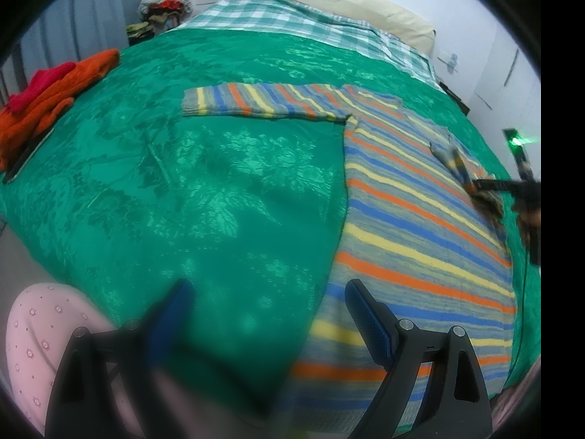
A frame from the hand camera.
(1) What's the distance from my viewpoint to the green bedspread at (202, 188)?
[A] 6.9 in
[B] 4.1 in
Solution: A
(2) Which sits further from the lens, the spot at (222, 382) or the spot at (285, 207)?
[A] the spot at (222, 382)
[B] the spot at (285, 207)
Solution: B
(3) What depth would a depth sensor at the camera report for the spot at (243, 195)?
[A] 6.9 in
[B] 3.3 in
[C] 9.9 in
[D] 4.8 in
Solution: A
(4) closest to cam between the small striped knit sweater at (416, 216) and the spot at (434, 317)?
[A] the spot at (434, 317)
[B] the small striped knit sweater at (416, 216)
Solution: A
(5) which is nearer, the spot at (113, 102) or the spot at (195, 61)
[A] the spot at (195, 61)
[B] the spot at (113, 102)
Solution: B
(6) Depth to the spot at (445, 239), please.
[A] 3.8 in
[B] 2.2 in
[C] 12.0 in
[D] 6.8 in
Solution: D
